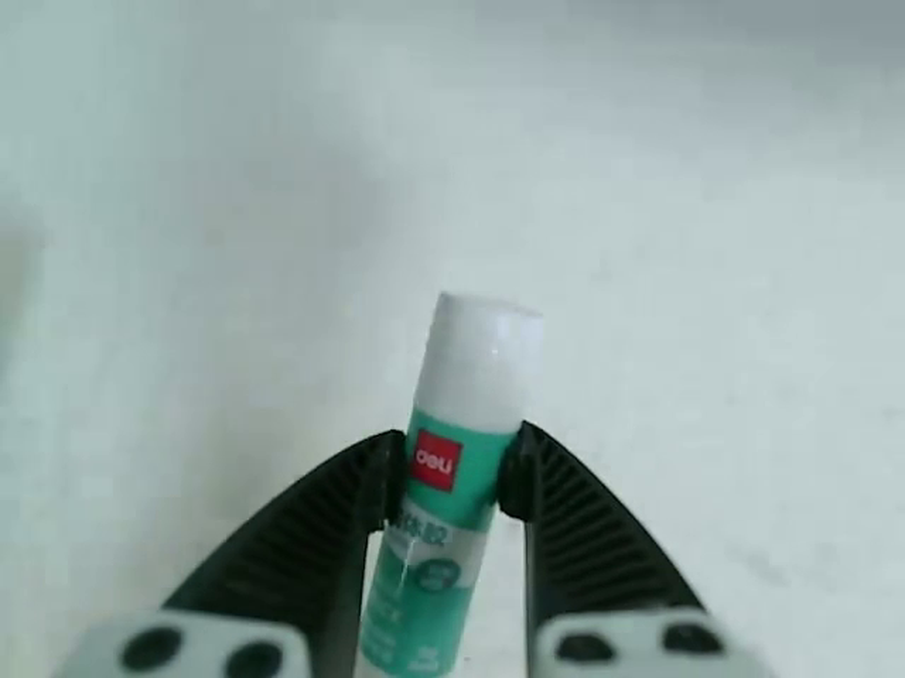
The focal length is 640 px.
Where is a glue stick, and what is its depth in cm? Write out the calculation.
Pixel: (460, 424)
Edges: (406, 483), (496, 504)
Apparent size = √((496 - 406)² + (504 - 483)²) = 92 px
True size ≈ 2.0 cm
Distance = focal length · true size / apparent size = 640 · 2.0 / 92 = 13.9 cm
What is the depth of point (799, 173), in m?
0.21
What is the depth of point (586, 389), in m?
0.22
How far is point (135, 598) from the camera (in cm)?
23.4
